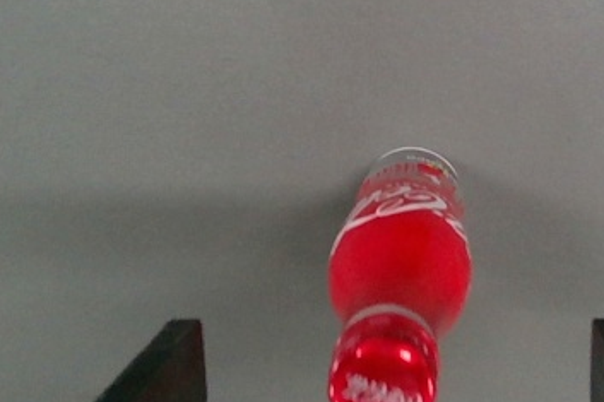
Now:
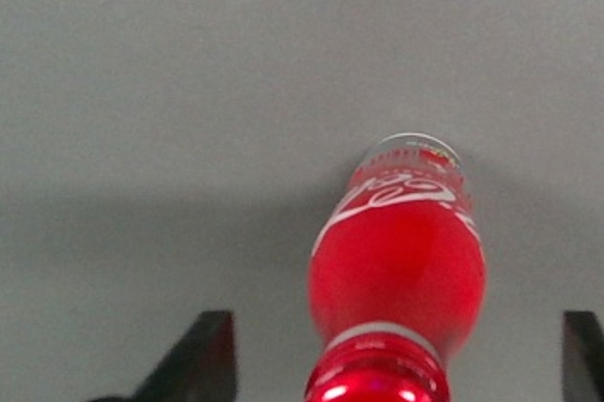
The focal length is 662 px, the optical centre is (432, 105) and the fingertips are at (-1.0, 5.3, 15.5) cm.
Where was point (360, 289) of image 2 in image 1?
[370, 280]
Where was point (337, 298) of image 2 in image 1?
[353, 287]
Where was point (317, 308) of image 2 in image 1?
[336, 294]
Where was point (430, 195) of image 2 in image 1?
[425, 205]
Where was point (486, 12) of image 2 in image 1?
[475, 42]
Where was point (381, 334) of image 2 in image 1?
[387, 313]
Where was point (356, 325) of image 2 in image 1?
[368, 307]
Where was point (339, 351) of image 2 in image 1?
[356, 326]
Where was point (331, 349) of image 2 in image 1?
[350, 325]
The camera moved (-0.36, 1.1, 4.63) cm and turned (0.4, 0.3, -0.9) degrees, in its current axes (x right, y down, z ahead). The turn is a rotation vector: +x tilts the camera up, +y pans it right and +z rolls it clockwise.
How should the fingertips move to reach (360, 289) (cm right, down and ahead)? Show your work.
Same point in image 1: (370, 280)
Lens distortion: small
Corrected for the turn = (370, 280) rotated by (-0.4, -0.3, 0.9) degrees = (364, 284)
Parallax in y = 284 − 289 = -5 px, too small to triangulate
Depth ≈ 16.3 cm
Right of the camera = (x − centre x) × depth ÷ focal length = (360 − 432) × 16.3 ÷ 662 = -1.8 cm
Down from the camera = (y − centre y) × depth ÷ focal length = (289 − 105) × 16.3 ÷ 662 = 4.5 cm
Offset = (right, down, depth) − fingertips = (-1.8, 4.5, 16.3) − (-1.0, 5.3, 15.5) = (-0.8, -0.8, 0.8) cm
Is that point where the fingertips would close? maybe
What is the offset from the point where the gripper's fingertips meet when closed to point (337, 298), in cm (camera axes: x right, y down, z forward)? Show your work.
Same point in image 1: (353, 287)
Lens distortion: small
Corrected for the turn = (353, 287) rotated by (-0.4, -0.3, 0.9) degrees = (346, 291)
Parallax in x = 346 − 337 = 9 px, too small to triangulate
Depth ≈ 16.6 cm
Right of the camera = (x − centre x) × depth ÷ focal length = (337 − 432) × 16.6 ÷ 662 = -2.4 cm
Down from the camera = (y − centre y) × depth ÷ focal length = (298 − 105) × 16.6 ÷ 662 = 4.8 cm
Offset = (right, down, depth) − fingertips = (-2.4, 4.8, 16.6) − (-1.0, 5.3, 15.5) = (-1.4, -0.5, 1.1) cm
Is that point where the fingertips would close? maybe
